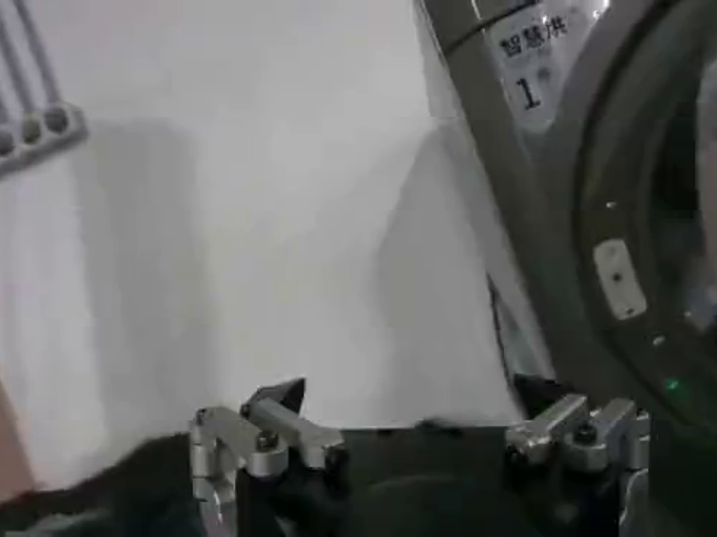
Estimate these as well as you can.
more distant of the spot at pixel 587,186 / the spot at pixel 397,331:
the spot at pixel 397,331
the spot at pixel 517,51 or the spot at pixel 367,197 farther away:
the spot at pixel 367,197
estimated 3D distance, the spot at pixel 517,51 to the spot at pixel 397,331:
2.9 ft
